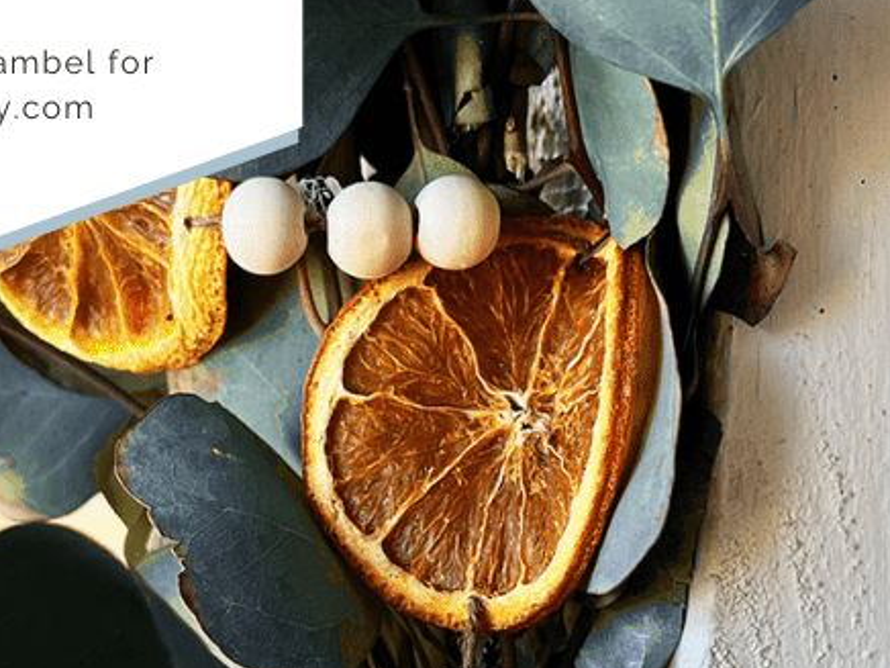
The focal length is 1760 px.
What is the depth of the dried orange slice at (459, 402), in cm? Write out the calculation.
Edge pixels: (508, 220), (506, 633)
True span ≈ 7.6 cm
Apparent span = sqrt((508 - 506)^2 + (633 - 220)^2) = 413 px
Distance = focal length * true span / apparent span = 1760 * 7.6 / 413 = 32.4 cm
